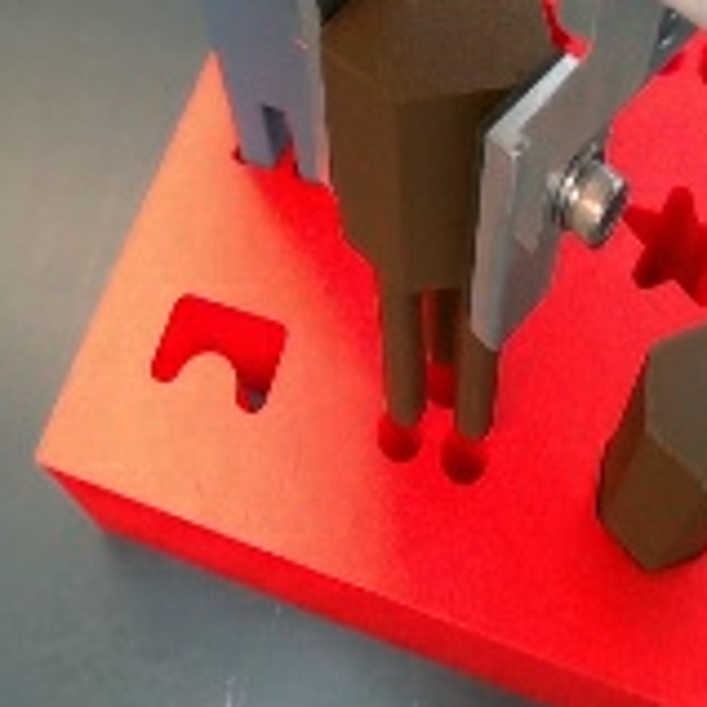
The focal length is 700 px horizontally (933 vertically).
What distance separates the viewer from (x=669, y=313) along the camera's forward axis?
224 millimetres

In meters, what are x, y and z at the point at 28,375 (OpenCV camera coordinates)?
(-0.136, 0.007, 0.298)

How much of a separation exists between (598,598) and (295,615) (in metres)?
0.108

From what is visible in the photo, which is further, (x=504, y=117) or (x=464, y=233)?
(x=464, y=233)

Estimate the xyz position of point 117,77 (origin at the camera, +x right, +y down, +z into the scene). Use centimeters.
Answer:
(-11.9, -10.5, 35.9)

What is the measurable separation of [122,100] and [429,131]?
27.2cm

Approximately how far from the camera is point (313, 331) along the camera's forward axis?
9.23 inches

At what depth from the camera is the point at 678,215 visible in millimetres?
248

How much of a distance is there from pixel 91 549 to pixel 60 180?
0.142 meters

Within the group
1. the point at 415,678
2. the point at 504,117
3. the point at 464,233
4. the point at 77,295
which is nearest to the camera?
the point at 504,117

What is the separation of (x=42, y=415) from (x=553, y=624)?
21.2 centimetres

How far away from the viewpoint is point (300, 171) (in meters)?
0.256

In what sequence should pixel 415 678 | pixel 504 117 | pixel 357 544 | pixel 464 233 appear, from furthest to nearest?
1. pixel 415 678
2. pixel 357 544
3. pixel 464 233
4. pixel 504 117

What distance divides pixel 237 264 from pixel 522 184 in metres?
0.151

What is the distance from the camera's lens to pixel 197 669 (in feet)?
0.809

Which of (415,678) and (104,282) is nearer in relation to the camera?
(415,678)

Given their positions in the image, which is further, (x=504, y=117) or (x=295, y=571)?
(x=295, y=571)

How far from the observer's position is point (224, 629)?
0.823 ft

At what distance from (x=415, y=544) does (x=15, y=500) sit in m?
0.167

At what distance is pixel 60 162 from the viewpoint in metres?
0.341

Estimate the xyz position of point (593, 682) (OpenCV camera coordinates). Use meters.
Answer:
(0.067, 0.069, 0.190)

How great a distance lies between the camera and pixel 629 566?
0.195m

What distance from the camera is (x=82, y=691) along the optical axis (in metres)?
0.248
